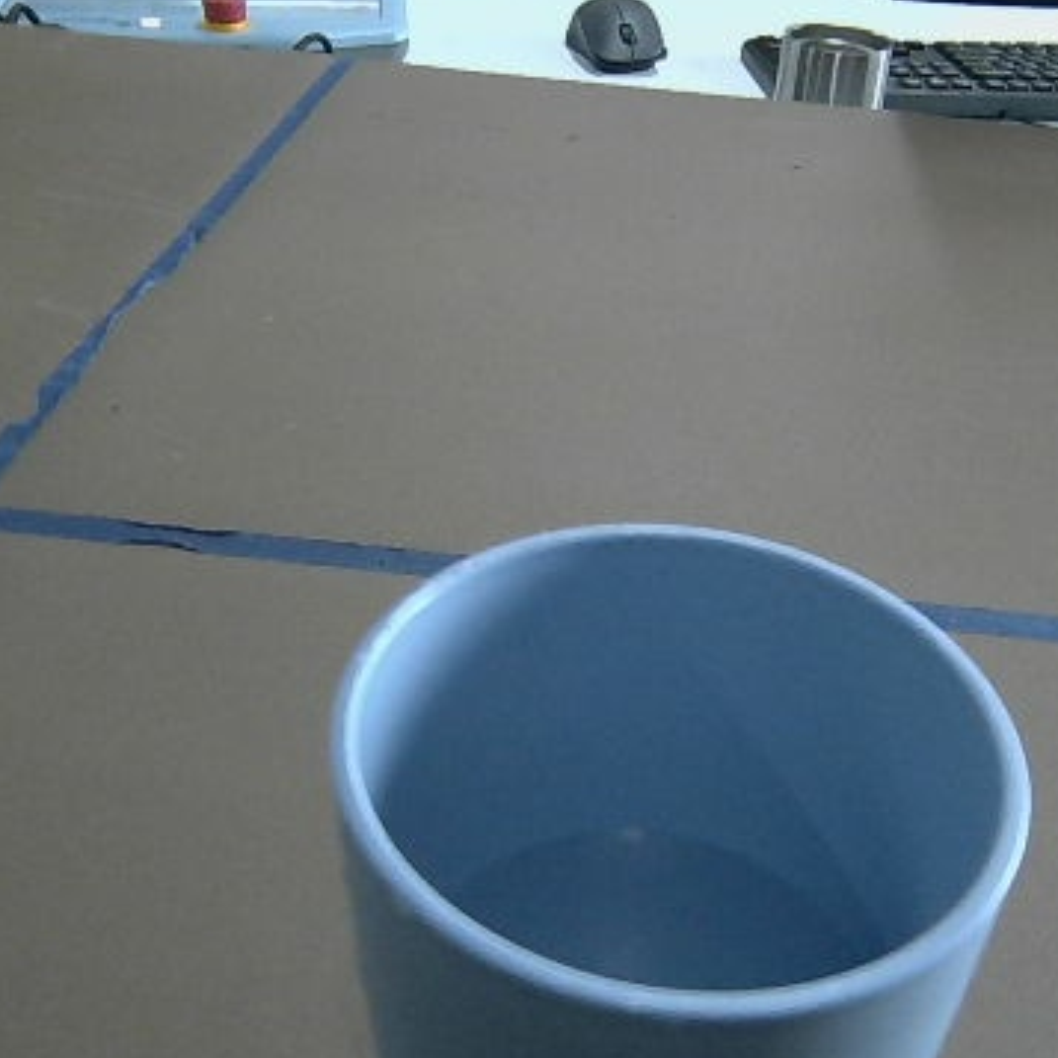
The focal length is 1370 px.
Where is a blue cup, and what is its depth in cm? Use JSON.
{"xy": [683, 798], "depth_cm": 20.8}
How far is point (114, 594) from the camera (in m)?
0.333
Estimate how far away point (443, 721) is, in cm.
18.4
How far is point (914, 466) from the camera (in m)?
0.409
